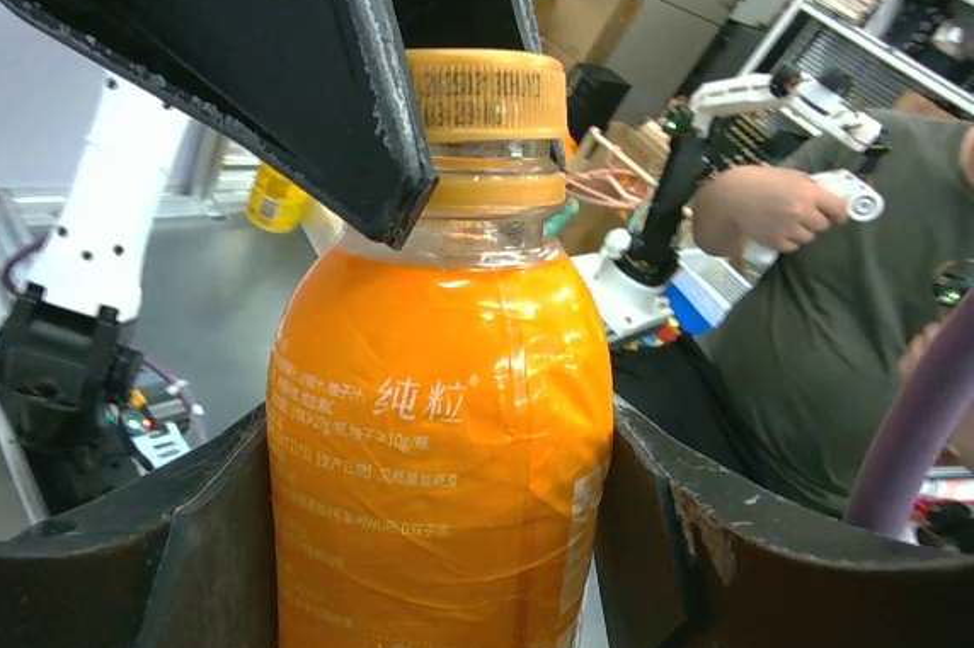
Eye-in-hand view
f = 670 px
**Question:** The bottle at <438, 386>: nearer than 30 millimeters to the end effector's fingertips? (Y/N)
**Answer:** N

